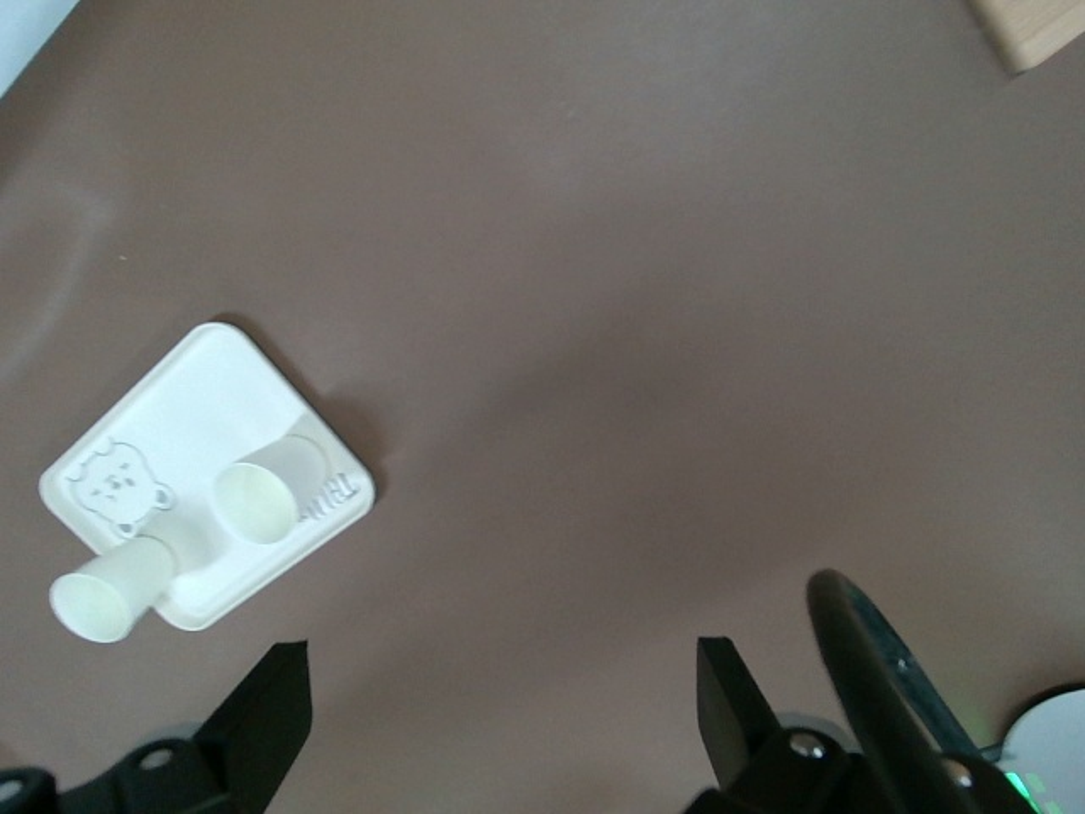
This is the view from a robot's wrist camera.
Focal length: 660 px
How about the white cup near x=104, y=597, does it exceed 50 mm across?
yep
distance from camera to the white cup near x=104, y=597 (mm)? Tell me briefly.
It's about 588 mm away.
